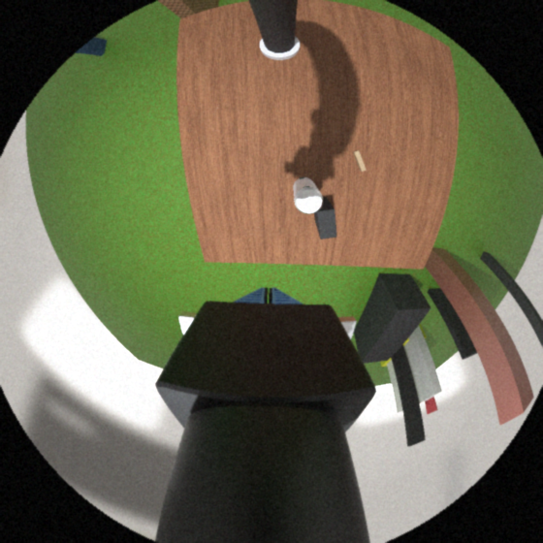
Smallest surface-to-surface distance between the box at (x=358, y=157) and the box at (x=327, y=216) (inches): 4.5
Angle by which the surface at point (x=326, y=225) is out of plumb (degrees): 90
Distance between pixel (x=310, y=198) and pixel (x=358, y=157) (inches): 7.6
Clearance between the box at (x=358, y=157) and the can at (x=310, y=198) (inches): 4.9
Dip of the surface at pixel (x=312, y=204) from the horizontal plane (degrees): 1
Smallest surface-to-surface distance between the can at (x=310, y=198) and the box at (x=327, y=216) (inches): 0.4
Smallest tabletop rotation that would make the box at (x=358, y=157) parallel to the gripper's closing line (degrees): 59
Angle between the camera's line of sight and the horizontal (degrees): 52
